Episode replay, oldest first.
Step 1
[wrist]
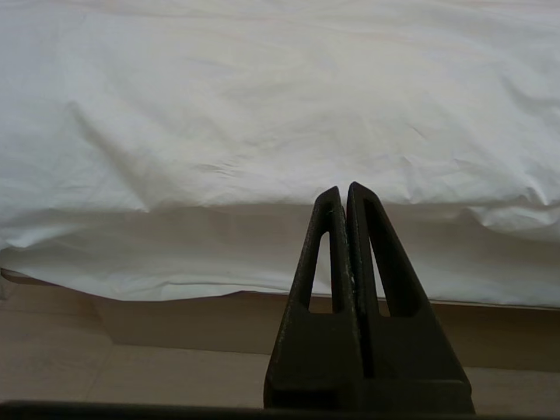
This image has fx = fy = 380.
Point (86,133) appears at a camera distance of 40.5 cm.
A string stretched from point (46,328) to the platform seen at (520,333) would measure 100.4 cm.
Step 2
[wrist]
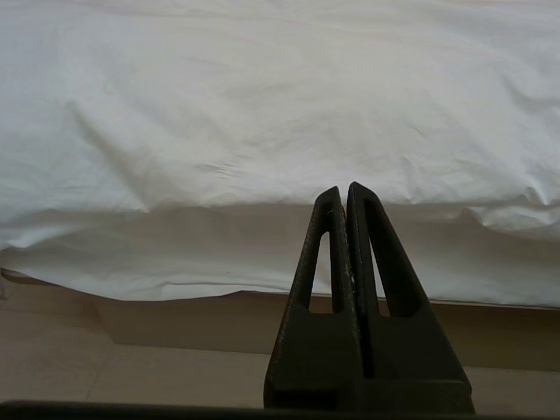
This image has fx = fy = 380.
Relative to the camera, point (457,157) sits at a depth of 37.2 cm.
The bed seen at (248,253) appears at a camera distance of 53.9 cm.
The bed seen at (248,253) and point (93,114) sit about 25.5 cm from each other.
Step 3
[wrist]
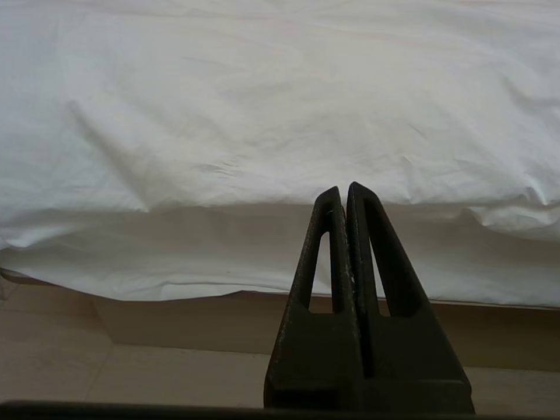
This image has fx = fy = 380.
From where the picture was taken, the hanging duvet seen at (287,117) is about 40.4 cm away.
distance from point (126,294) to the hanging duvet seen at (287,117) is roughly 35.6 cm
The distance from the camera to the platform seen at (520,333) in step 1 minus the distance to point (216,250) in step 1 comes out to 14.3 cm.
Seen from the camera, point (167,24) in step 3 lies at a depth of 47.4 cm.
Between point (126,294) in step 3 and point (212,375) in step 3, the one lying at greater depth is point (212,375) in step 3.
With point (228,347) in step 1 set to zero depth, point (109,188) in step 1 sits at -39.9 cm.
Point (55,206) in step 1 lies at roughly 41.7 cm from the camera.
